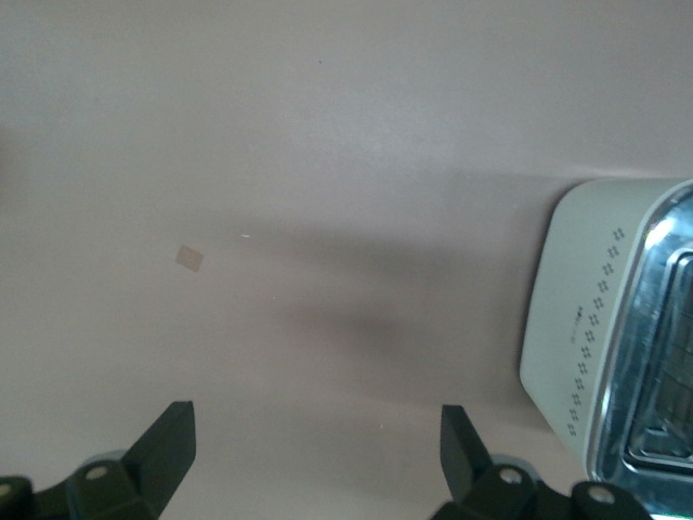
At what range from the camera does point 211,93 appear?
0.45 metres

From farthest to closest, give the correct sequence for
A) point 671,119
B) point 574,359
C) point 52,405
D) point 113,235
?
point 52,405, point 113,235, point 671,119, point 574,359

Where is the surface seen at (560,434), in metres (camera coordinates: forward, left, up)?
(0.360, -0.183, -0.150)

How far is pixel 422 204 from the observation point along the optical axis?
0.45 metres

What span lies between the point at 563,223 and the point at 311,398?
339mm

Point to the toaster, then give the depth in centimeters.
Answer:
(589, 337), 32.0 centimeters

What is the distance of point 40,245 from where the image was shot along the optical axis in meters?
0.49

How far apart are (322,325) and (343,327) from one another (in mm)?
25

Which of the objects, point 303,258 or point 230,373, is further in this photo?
point 230,373

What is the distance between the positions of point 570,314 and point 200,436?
0.45 m

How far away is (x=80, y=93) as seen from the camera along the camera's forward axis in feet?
1.51

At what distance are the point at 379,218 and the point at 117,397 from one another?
1.302 feet

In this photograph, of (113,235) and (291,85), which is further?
(113,235)

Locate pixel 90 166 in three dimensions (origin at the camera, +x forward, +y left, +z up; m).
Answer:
(0.473, 0.295, 0.109)

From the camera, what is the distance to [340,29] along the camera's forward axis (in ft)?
1.41

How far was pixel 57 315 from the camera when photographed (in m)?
0.51

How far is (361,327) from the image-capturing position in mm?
484

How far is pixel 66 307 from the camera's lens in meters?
0.51
